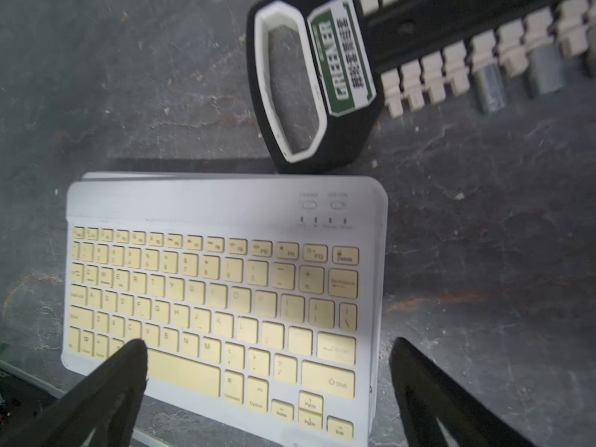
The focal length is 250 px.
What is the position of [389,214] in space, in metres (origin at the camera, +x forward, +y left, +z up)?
(0.172, -0.059, 0.006)

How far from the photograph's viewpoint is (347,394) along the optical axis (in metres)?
0.138

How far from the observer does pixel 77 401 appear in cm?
6.1

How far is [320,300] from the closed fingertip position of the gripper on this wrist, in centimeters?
5.3

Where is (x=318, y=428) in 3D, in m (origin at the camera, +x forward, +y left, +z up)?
(0.141, -0.010, -0.104)

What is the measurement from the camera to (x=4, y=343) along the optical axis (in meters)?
0.263

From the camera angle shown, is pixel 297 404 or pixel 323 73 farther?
pixel 323 73

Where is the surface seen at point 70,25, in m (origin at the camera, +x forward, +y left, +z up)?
(0.240, 0.248, 0.202)

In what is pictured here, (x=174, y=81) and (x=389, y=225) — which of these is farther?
(x=174, y=81)

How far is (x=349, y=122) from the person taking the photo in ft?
0.539

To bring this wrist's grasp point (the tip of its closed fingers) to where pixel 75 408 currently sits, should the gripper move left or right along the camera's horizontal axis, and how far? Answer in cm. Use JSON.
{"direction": "left", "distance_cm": 4.6}

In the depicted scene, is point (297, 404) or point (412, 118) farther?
point (412, 118)

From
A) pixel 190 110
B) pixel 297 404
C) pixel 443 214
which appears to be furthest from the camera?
pixel 190 110

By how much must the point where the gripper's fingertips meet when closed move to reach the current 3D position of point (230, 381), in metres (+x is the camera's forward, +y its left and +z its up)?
(0.060, 0.032, -0.044)

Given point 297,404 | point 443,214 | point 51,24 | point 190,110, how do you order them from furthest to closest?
point 51,24 → point 190,110 → point 443,214 → point 297,404

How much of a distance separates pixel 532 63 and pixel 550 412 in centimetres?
17.7

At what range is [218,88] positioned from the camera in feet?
0.655

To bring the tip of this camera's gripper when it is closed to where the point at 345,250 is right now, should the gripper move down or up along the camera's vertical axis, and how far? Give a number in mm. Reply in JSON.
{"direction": "up", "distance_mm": 35}

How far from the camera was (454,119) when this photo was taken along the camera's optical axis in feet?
0.540

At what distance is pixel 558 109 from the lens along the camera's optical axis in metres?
0.154

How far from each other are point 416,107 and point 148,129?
219mm

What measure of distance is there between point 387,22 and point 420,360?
0.571 feet

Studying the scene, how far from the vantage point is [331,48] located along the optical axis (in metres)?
0.165

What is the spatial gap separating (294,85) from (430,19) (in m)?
0.088

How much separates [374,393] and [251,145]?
0.173 m

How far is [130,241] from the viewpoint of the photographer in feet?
0.570

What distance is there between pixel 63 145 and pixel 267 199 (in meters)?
0.261
